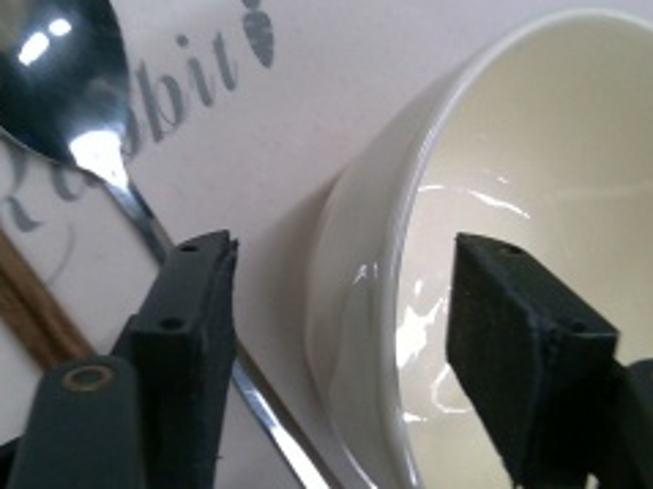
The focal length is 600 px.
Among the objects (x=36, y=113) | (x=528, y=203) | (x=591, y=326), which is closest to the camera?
(x=591, y=326)

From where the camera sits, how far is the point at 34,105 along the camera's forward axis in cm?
11.8

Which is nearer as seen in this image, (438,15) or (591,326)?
(591,326)

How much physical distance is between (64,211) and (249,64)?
2.37 inches

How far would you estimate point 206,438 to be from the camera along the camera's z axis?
0.258ft

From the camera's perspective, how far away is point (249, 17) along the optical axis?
154 mm

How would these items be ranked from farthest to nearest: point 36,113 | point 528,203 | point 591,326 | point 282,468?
point 528,203
point 282,468
point 36,113
point 591,326

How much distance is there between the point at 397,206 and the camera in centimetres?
8.3

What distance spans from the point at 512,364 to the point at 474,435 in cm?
10.3

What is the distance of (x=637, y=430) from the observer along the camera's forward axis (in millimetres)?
69

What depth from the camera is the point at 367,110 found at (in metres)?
0.17

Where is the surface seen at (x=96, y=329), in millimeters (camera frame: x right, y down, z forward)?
(-52, 19, 130)

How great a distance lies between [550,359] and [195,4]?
0.387ft

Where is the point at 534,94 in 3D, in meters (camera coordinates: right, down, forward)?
(0.050, -0.036, 0.149)

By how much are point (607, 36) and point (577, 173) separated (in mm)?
49

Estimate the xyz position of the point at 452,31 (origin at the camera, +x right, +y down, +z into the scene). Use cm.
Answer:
(3.8, -6.6, 19.0)

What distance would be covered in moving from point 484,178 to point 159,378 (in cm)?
13.1

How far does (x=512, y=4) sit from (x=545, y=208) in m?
0.07

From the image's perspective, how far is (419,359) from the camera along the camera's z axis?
17.7 centimetres

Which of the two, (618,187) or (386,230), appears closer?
(386,230)

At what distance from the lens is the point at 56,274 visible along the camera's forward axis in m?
0.13

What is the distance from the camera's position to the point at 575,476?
8.2 centimetres

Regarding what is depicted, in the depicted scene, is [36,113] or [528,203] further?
[528,203]
